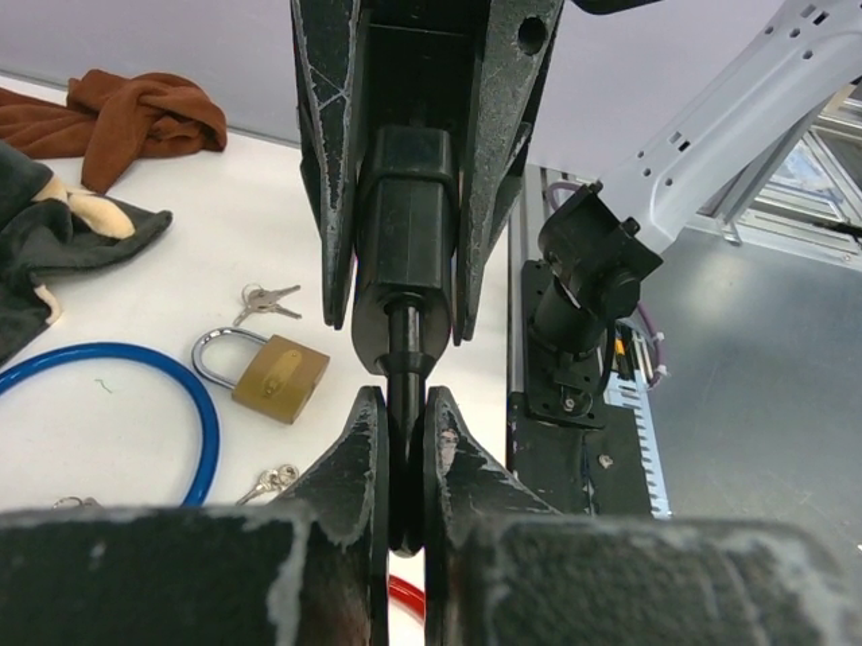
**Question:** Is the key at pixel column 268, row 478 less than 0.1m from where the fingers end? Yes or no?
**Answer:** no

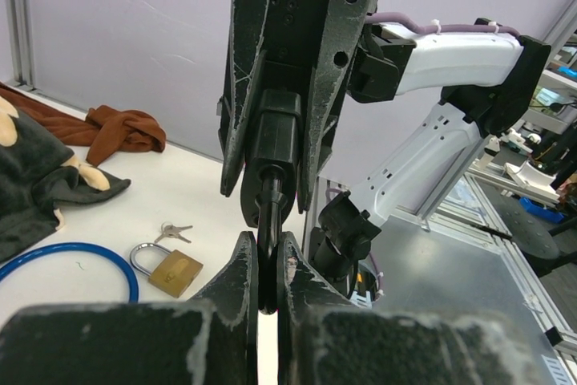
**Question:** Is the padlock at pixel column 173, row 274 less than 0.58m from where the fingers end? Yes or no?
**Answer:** yes

